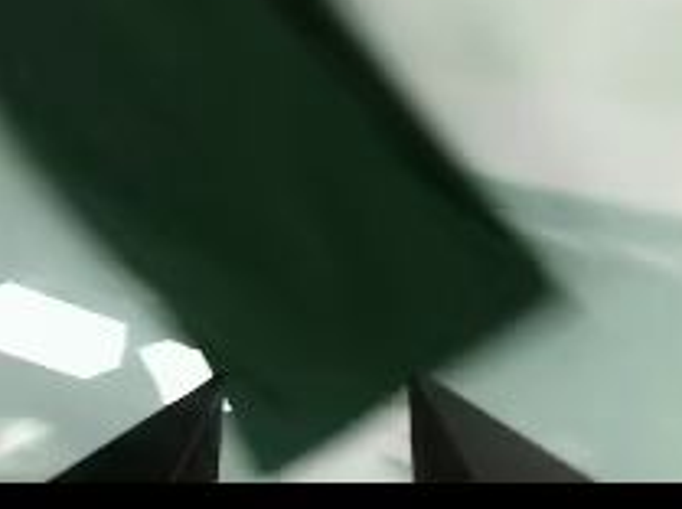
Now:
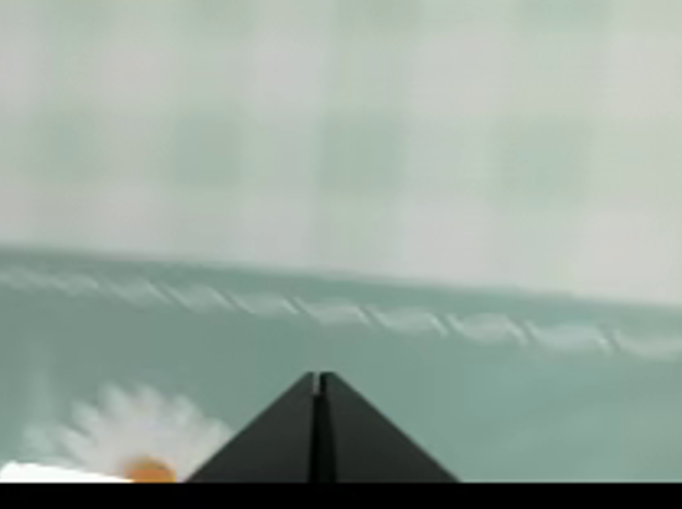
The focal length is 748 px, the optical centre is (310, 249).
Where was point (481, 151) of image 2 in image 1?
out of view
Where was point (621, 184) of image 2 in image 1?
out of view
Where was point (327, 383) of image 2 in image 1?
on the gripper
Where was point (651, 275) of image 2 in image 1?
out of view
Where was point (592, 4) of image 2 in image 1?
out of view
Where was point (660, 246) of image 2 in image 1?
out of view
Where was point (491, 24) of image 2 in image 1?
out of view
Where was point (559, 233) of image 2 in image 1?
out of view
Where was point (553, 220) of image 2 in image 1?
out of view
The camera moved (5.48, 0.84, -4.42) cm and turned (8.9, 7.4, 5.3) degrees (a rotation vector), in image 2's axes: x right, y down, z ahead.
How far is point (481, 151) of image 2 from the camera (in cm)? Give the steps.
In image 1: out of view, so can't triangulate
Depth ≈ 33.1 cm
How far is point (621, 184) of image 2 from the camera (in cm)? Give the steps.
In image 1: out of view, so can't triangulate
Depth ≈ 31.6 cm
